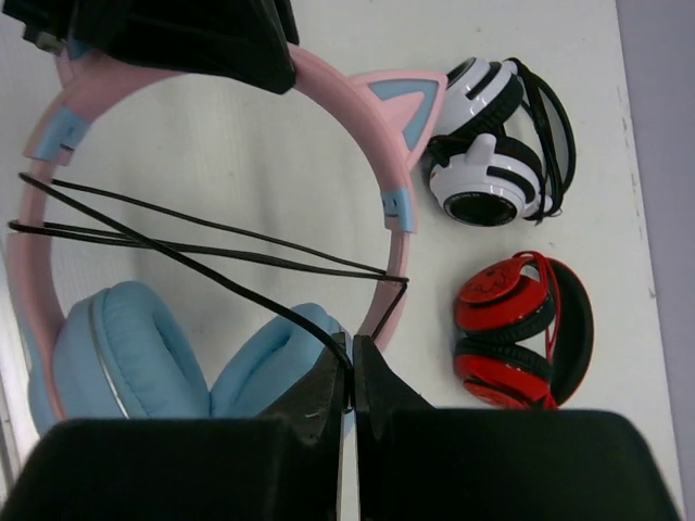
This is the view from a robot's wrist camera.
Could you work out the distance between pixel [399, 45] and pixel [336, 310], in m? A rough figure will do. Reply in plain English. Between pixel [399, 45] and pixel [336, 310], the distance is 0.27m.
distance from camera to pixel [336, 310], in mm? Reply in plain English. The depth of pixel [336, 310] is 387mm.
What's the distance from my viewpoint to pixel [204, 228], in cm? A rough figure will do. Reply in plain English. Pixel [204, 228] has a depth from the camera of 34cm.
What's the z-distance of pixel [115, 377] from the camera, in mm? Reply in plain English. In this image, the depth of pixel [115, 377] is roughly 166mm.
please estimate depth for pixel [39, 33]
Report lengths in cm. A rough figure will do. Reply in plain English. Relative to the camera, pixel [39, 33] sits at a depth of 13cm.
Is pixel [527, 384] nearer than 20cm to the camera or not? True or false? False.
